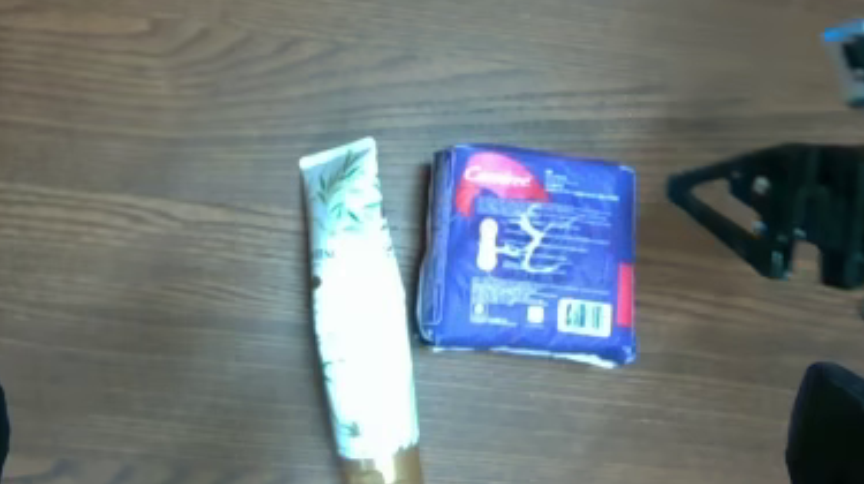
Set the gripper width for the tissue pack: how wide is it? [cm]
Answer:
12.6
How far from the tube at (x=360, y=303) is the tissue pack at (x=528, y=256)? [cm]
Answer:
10.5
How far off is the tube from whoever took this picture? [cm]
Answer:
44.0
